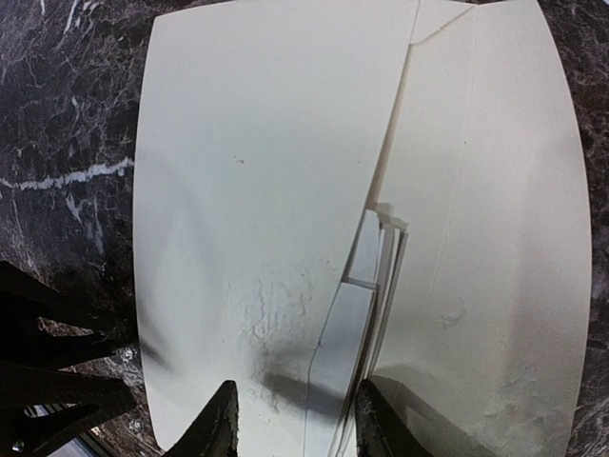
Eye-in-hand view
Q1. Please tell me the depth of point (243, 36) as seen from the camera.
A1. around 9.1 cm

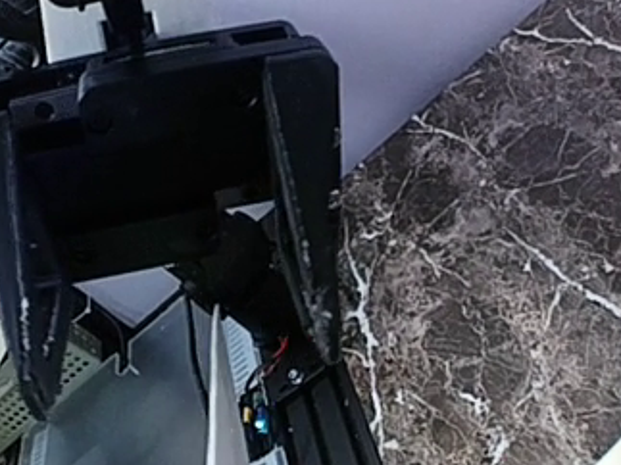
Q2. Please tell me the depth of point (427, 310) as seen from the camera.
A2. around 54.7 cm

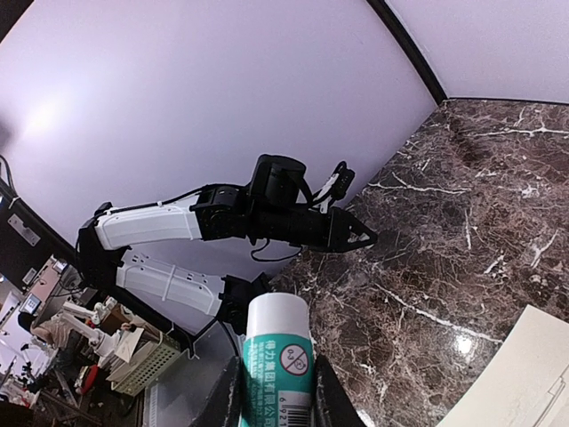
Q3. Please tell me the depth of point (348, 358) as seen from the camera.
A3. around 43.2 cm

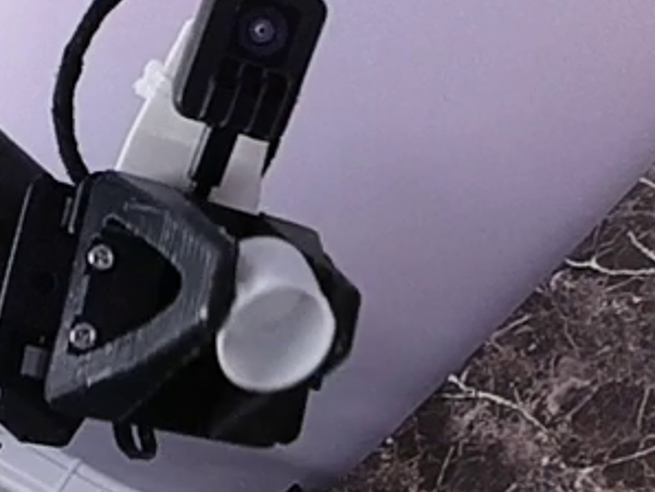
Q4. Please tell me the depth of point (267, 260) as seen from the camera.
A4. around 15.2 cm

